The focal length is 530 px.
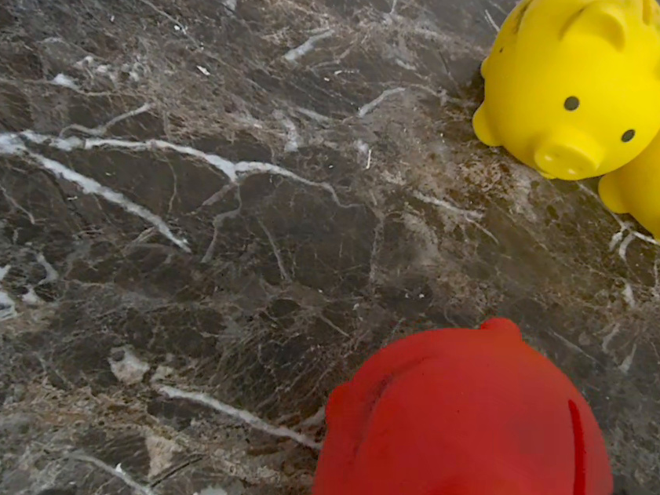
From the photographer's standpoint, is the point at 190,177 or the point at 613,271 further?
the point at 613,271

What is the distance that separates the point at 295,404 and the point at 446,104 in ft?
0.67

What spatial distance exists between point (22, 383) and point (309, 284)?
12.9 centimetres

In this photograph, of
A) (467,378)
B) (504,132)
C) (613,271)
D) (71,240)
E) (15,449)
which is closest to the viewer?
(467,378)

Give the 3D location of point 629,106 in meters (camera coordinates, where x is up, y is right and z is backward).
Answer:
(0.069, 0.156, -0.270)

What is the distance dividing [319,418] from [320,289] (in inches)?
2.30

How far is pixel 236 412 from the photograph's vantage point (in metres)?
0.24

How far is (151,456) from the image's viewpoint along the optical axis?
0.22 metres

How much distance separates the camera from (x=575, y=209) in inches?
13.93

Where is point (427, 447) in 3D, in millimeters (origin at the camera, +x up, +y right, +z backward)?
(-55, 29, -158)

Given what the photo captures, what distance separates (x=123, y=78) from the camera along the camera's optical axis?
271mm

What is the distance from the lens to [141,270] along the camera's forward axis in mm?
244

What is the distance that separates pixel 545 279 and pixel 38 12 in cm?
31.6

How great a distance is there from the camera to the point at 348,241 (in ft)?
0.94

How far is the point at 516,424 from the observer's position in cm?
16.3

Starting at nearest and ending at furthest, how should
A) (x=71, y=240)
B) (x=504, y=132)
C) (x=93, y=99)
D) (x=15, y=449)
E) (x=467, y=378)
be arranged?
1. (x=467, y=378)
2. (x=15, y=449)
3. (x=71, y=240)
4. (x=93, y=99)
5. (x=504, y=132)

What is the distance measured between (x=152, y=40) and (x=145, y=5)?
0.070ft

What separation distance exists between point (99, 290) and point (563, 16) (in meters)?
0.26

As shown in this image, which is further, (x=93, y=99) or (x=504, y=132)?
(x=504, y=132)

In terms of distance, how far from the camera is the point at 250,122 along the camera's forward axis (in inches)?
11.35

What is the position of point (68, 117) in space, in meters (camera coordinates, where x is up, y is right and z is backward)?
(0.059, -0.126, -0.254)

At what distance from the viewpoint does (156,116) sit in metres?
0.27

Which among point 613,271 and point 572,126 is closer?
point 572,126
